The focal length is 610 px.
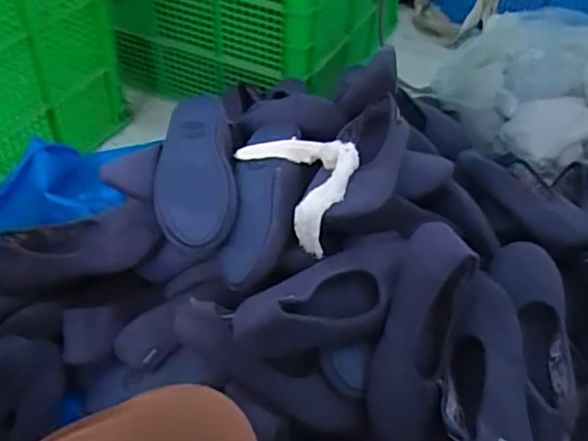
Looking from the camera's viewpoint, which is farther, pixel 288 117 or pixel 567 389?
pixel 288 117

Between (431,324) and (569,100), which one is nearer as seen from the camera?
(431,324)

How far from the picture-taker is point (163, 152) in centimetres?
81.1

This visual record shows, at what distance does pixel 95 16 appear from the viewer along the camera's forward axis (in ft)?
3.88

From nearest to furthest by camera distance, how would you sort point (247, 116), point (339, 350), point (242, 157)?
1. point (339, 350)
2. point (242, 157)
3. point (247, 116)

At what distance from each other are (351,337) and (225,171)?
0.25m

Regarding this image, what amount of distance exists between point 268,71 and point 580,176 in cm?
65.6

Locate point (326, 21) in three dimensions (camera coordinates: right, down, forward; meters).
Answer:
(0.066, -0.402, 1.240)

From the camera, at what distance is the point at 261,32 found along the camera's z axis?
4.137 feet

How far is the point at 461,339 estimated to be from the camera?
69.6 cm

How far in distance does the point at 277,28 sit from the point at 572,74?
602 mm

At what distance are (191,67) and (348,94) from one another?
2.138 ft

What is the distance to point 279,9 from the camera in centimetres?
116.7

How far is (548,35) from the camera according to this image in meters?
1.30

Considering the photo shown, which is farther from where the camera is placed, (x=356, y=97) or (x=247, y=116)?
(x=247, y=116)

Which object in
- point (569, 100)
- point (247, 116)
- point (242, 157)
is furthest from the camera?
point (569, 100)

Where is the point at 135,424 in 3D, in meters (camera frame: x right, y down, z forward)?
(-0.103, 0.132, 0.401)

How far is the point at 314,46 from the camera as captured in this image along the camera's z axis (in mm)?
1253

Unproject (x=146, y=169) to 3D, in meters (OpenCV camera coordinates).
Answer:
(-0.193, -0.067, 0.810)

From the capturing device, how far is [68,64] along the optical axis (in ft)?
4.18

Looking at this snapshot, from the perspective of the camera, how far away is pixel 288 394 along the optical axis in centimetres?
70.6

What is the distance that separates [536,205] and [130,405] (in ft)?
2.35

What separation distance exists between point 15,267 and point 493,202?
71.6 centimetres
